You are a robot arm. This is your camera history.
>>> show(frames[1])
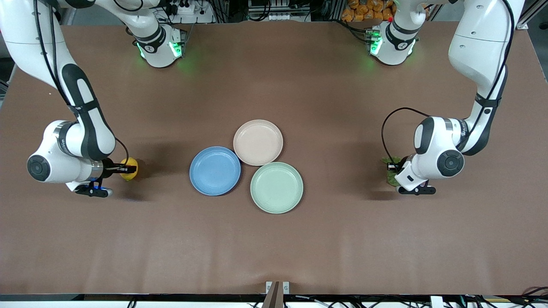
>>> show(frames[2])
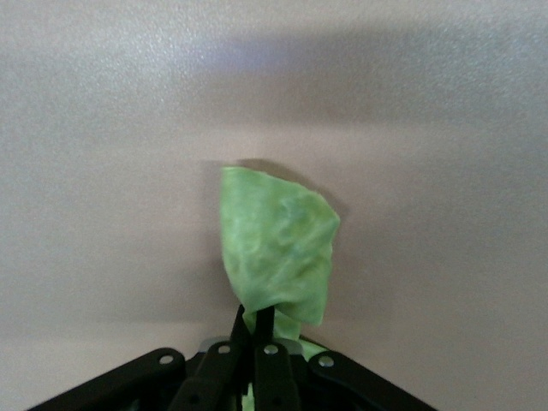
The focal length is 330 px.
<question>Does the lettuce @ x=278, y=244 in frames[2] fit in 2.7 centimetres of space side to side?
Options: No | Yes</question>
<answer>No</answer>
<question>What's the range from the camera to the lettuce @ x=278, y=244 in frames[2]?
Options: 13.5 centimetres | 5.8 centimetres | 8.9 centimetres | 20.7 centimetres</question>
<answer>13.5 centimetres</answer>
